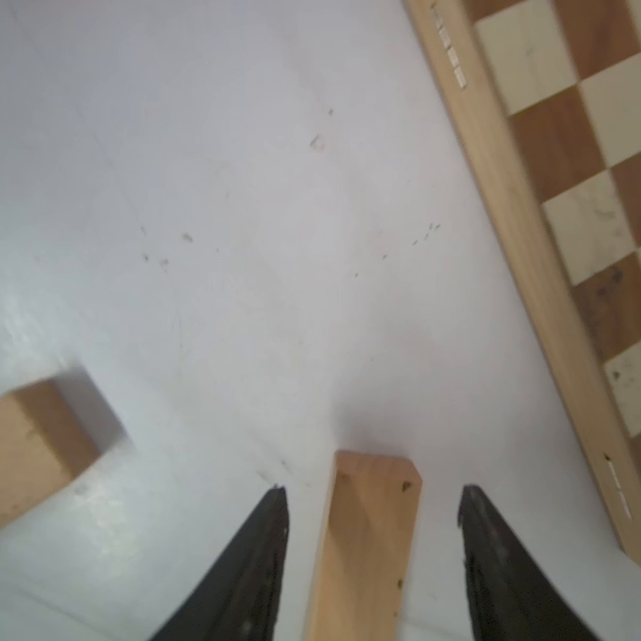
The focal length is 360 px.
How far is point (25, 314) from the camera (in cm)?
11.0
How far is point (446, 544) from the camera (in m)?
0.138
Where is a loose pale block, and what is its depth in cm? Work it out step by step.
Position in the image: (371, 543)
Opposite edges: (323, 544), (410, 558)
Size in the image = √((410 − 323)² + (558 − 544)²) = 88 px
True size ≈ 2.7 cm
Distance = focal length × true size ÷ size in the image = 360 × 2.7 ÷ 88 = 11.0 cm
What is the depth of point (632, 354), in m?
0.117
